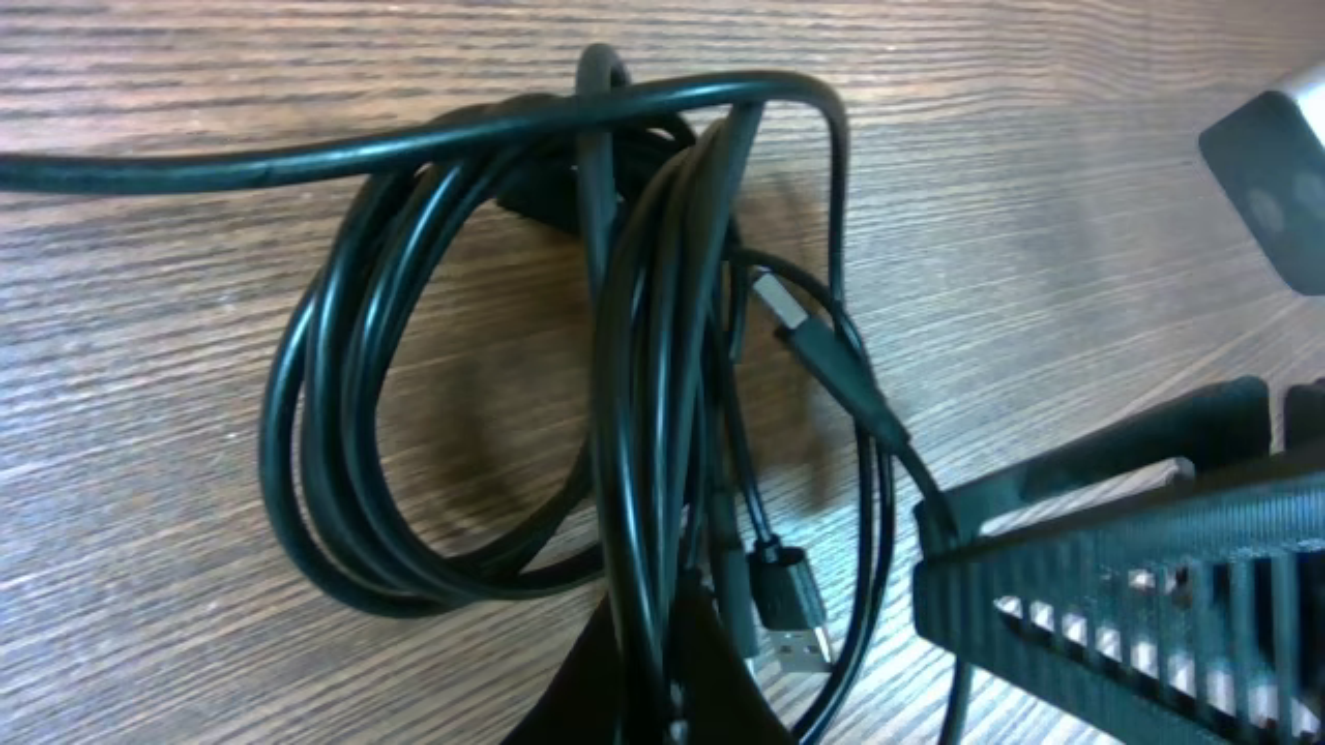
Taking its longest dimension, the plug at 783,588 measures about 0.03 meters.
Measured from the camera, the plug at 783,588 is 0.14 meters away.
